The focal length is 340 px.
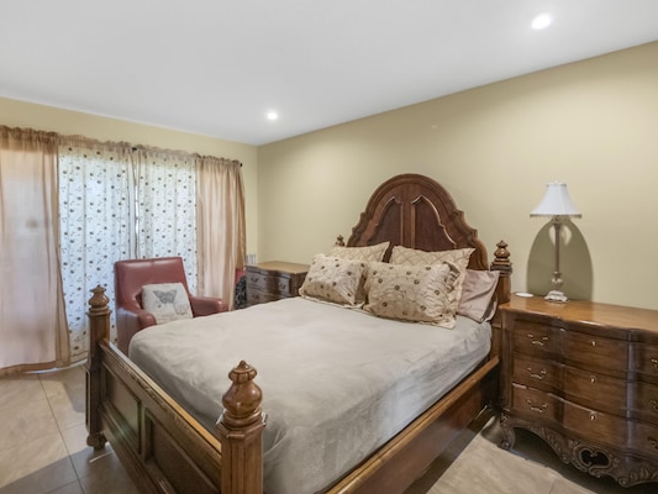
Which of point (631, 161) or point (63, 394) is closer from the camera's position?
point (631, 161)

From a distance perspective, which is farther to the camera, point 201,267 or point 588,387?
point 201,267

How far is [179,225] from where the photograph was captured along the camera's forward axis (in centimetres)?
396

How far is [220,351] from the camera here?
1.75m

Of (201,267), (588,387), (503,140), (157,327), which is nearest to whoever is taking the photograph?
(588,387)

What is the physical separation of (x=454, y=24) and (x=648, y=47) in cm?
127

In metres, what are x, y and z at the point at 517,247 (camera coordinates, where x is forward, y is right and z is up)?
(2.56, 1.45, 0.00)

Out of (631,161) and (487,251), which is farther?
(487,251)

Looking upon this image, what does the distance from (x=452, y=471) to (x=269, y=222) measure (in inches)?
137

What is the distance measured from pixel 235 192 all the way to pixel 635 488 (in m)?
4.34

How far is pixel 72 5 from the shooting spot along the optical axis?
1.69 m

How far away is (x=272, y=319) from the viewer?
2355 mm

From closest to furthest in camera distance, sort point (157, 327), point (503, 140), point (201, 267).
point (157, 327) < point (503, 140) < point (201, 267)

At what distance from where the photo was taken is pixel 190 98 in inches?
116

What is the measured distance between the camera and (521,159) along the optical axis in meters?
2.50

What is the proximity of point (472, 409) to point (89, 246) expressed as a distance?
3618 millimetres

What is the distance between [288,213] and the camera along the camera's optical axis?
4.34 m

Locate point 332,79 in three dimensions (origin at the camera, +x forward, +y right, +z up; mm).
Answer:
(2563, 30, 1306)

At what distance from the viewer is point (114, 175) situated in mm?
3466

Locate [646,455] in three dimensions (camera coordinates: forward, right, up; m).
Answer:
(1.68, 1.56, -1.01)

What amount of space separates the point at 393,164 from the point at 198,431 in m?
2.73

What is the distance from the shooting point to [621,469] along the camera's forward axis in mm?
1732

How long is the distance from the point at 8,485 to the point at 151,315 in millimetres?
1168
